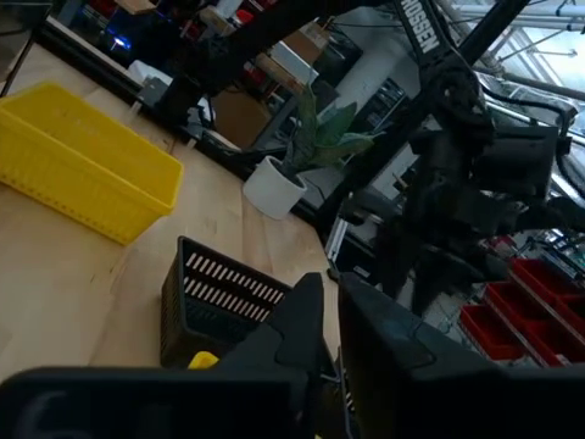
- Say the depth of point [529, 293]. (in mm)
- Roughly 3261 mm.
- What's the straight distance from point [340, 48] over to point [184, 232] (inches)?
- Roughly 151.0 in.
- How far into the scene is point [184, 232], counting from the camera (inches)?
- Roughly 18.6 in.
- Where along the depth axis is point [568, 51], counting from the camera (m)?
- Roughly 3.573 m.
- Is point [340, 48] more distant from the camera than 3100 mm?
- Yes.
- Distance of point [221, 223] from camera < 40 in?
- Yes.
